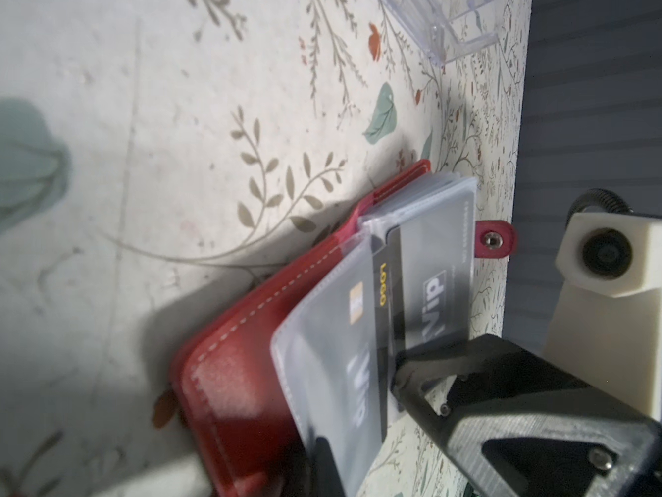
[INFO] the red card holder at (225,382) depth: 74 mm.
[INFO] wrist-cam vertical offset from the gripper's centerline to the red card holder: 33 mm up.
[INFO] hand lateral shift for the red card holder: 19 mm to the left.
